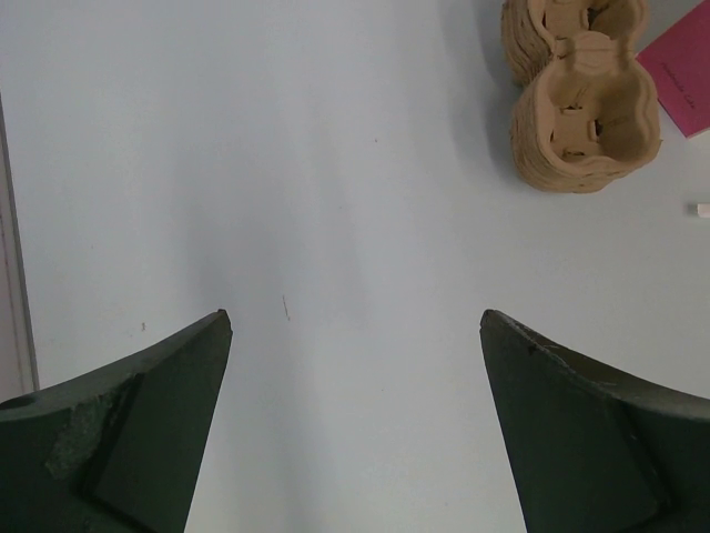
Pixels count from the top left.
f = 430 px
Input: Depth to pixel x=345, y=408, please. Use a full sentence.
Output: Along the camera's viewing axis, pixel x=345, y=408 is 0.418 meters out.
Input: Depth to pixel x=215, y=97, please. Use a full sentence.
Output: Along the camera's viewing axis, pixel x=215, y=97 is 0.447 meters out.
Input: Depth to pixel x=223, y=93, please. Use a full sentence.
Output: Along the camera's viewing axis, pixel x=223, y=93 is 0.448 meters out.
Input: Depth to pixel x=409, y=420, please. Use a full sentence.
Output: Along the camera's viewing axis, pixel x=409, y=420 is 0.420 meters out.
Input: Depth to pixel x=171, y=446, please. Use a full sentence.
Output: Along the camera's viewing axis, pixel x=171, y=446 is 0.103 meters out.
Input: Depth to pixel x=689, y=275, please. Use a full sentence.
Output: Along the camera's viewing axis, pixel x=689, y=275 is 0.450 meters out.
